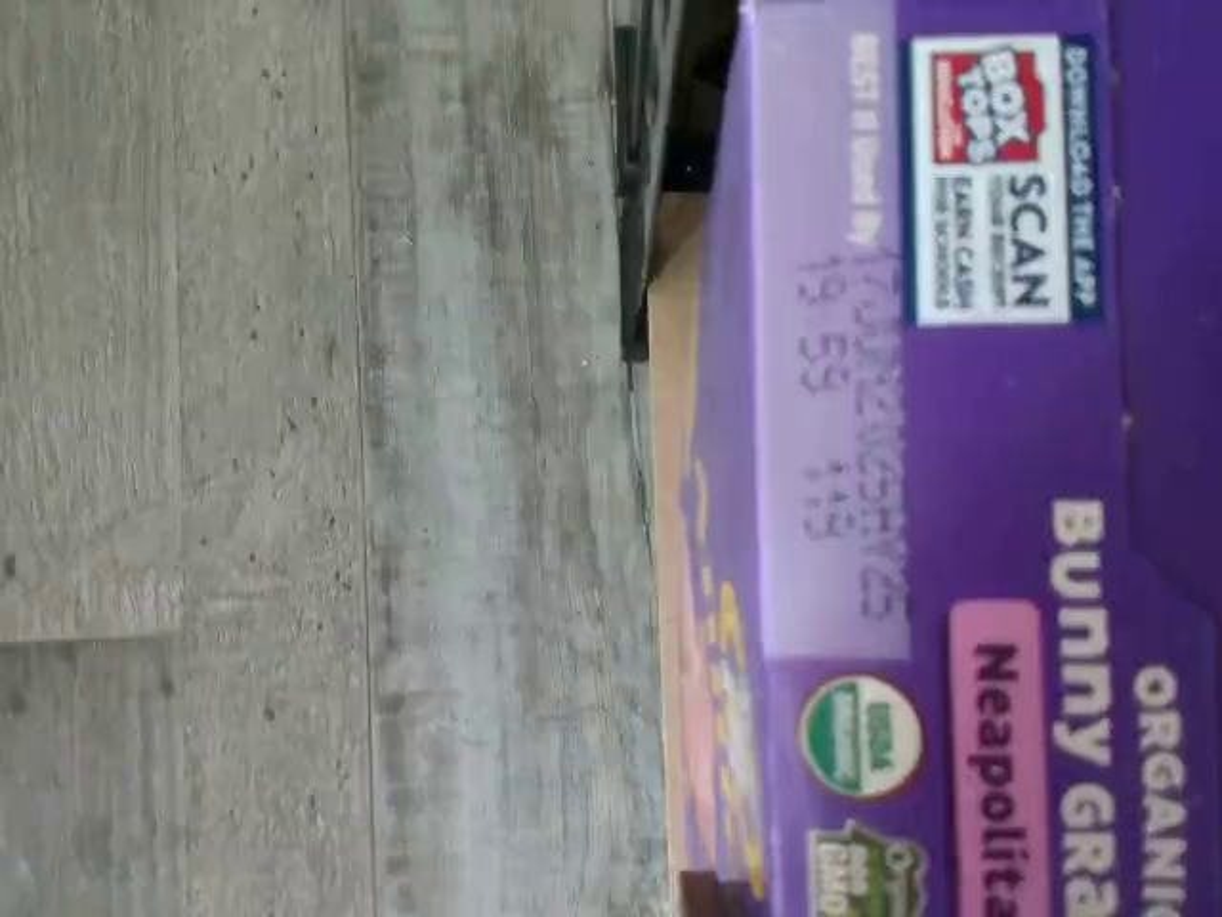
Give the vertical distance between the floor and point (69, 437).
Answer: Its height is 0.0 centimetres.
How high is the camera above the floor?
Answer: It's 37.0 centimetres up.
